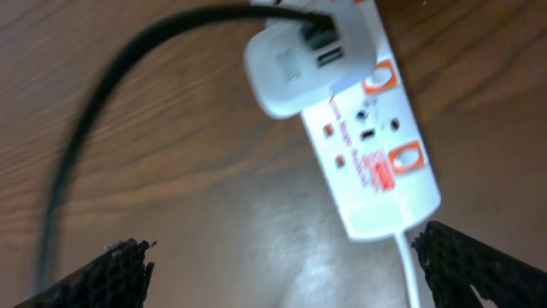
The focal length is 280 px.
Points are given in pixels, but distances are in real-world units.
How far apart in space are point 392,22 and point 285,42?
0.283 ft

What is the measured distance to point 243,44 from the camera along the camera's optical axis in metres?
0.21

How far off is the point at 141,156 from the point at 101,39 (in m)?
0.11

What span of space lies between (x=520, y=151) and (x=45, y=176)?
1.379 feet

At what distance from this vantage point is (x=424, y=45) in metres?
0.18

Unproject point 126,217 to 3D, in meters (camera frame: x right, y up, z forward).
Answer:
(-0.145, -0.065, 0.276)

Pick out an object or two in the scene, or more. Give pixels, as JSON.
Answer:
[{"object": "black cable", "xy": [94, 111]}]

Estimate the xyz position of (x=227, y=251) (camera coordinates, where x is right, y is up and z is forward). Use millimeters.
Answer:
(-40, -91, 254)

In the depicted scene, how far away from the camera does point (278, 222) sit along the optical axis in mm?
235

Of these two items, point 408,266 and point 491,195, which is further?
point 491,195

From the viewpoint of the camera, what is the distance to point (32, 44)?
26.2 cm

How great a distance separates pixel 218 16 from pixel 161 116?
0.318ft

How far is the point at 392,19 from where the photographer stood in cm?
18.2

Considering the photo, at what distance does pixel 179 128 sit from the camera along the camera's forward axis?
24.0 cm

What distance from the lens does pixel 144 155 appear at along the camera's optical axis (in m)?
0.26

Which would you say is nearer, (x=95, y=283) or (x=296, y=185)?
(x=95, y=283)

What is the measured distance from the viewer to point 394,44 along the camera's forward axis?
0.607ft

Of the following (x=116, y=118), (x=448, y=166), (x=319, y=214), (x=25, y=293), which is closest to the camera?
(x=448, y=166)
